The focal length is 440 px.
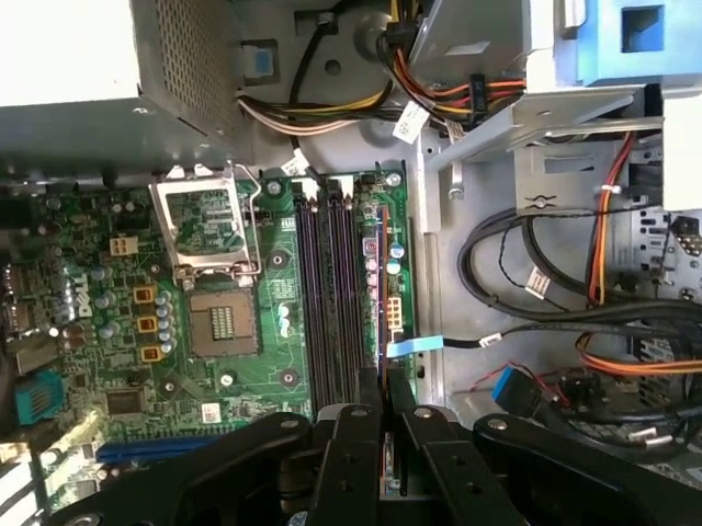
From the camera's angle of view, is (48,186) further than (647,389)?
No

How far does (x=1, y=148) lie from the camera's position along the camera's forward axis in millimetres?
167

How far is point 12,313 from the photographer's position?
25.8 centimetres

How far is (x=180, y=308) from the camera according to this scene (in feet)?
0.87

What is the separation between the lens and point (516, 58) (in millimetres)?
219

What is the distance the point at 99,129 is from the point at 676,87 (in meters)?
0.18

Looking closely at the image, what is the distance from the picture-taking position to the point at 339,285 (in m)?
0.26

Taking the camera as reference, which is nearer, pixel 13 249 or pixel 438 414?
pixel 438 414

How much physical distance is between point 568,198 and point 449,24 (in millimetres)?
109

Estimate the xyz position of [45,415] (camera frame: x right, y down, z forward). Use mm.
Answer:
(-187, 90, 261)

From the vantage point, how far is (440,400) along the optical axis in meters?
0.29

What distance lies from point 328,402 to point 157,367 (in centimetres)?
11.0

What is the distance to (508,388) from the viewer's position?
0.25 metres

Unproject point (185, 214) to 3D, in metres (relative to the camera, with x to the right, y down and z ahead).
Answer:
(-0.100, -0.033, 0.260)

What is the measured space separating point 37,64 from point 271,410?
0.720ft

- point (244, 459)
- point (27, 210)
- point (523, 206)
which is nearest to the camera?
point (244, 459)

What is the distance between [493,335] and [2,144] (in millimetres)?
261

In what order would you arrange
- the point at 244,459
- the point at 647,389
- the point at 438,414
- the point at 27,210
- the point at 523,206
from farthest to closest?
the point at 647,389
the point at 27,210
the point at 523,206
the point at 438,414
the point at 244,459

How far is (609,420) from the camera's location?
8.74 inches

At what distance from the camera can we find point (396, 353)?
0.26 metres

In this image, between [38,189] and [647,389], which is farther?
[647,389]

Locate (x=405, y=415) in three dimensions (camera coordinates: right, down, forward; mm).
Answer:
(15, 41, 121)

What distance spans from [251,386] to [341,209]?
125 mm
